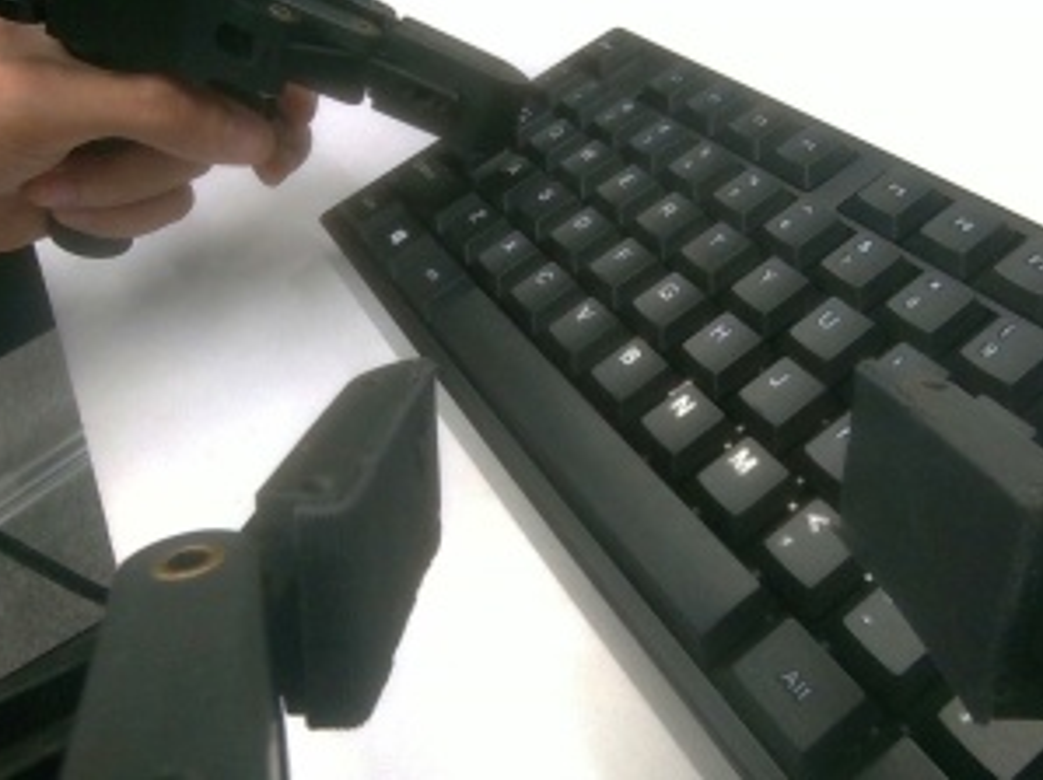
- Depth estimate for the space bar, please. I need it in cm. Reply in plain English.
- I'd estimate 14.0 centimetres.
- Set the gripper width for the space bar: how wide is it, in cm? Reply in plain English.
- I'd estimate 1.7 centimetres.
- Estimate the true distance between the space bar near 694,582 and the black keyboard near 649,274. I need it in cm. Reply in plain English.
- Somewhere around 8.1 centimetres.
